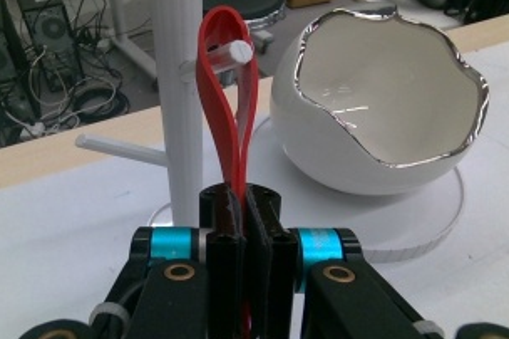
Toward which side of the frame must the white egg-shaped bowl seen at (384, 106) be moved to get to the white stand seen at (181, 106)? Say left or right.
left
If the robot picked up the white egg-shaped bowl seen at (384, 106) and carried it to the white stand seen at (181, 106), would that object end up farther from the camera or closer to it than where it started?
closer
Looking at the gripper camera image, is the white egg-shaped bowl seen at (384, 106) narrower than 3 inches?
no
